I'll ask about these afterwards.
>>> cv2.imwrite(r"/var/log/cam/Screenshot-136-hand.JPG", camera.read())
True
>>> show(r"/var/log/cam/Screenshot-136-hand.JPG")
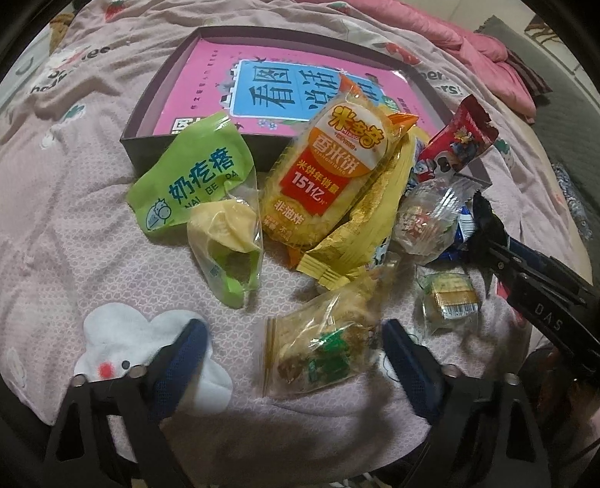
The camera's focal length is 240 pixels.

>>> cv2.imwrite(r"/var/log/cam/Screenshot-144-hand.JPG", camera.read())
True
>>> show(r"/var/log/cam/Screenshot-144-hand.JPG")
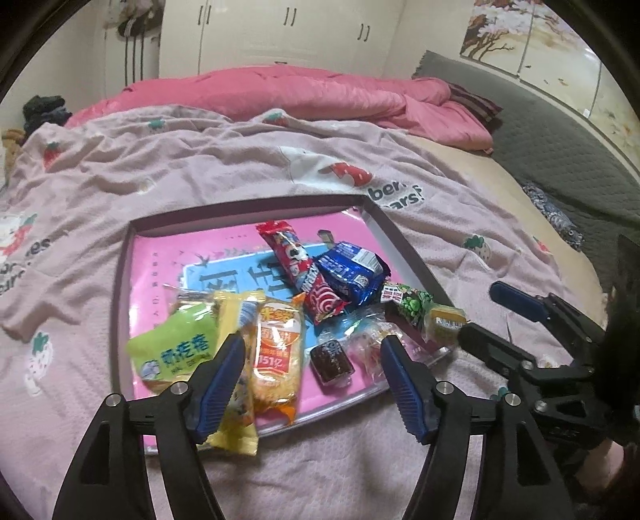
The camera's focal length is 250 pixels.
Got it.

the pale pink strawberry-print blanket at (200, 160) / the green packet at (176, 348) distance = 30.4 cm
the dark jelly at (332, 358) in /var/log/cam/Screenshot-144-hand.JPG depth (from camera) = 17.0 cm
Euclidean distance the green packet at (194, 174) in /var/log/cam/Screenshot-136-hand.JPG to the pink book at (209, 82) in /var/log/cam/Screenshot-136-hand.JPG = 13.7 cm
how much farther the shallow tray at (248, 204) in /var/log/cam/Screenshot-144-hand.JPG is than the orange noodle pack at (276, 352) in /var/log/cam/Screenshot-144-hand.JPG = 10.3 cm
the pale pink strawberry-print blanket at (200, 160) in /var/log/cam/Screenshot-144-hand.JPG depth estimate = 32.7 cm
